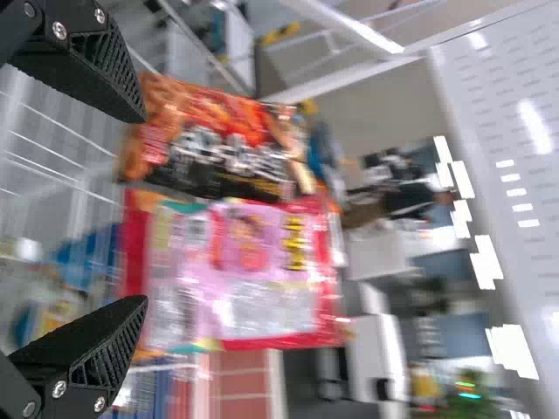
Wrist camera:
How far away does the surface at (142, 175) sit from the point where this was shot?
36.8 centimetres
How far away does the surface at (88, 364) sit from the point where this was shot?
10.0 centimetres
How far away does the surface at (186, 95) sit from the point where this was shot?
41.3 centimetres
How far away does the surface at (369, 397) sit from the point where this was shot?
285.4 centimetres
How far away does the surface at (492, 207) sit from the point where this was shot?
33.2 centimetres
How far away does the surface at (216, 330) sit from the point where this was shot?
34.1 centimetres
